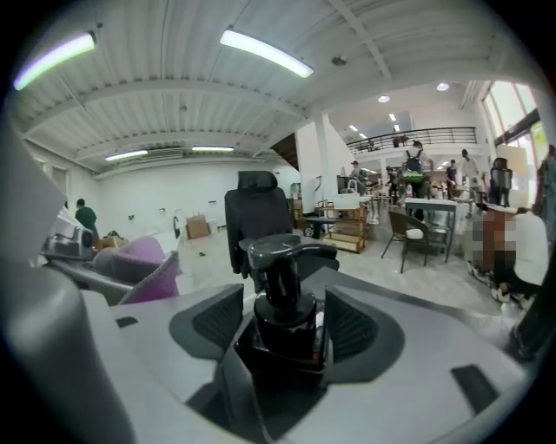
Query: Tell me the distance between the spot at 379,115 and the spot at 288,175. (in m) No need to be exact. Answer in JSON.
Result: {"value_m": 4.53}
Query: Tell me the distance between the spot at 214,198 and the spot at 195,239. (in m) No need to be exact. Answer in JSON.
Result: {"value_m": 1.69}
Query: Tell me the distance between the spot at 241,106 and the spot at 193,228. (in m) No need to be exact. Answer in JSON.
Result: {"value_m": 3.64}
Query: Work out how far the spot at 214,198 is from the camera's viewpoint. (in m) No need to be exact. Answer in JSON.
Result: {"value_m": 4.52}
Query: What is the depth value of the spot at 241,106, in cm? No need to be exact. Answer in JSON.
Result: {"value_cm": 213}
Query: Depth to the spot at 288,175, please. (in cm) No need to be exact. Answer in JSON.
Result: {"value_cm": 609}
